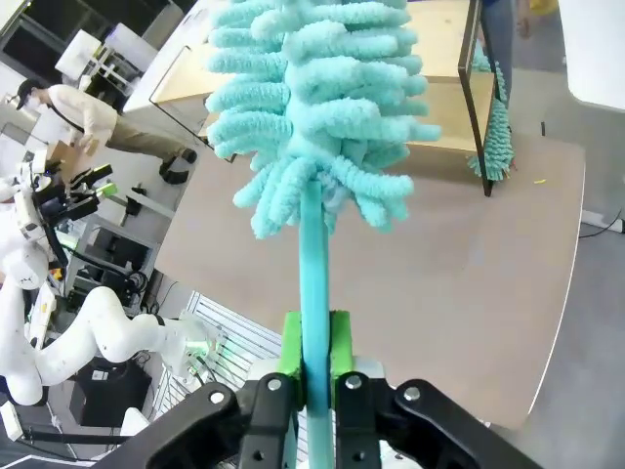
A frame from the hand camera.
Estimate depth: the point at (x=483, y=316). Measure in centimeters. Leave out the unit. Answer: 60.8
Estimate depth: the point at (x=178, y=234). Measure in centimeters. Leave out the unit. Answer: 116.8
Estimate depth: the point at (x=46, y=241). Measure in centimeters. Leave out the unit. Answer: 57.7
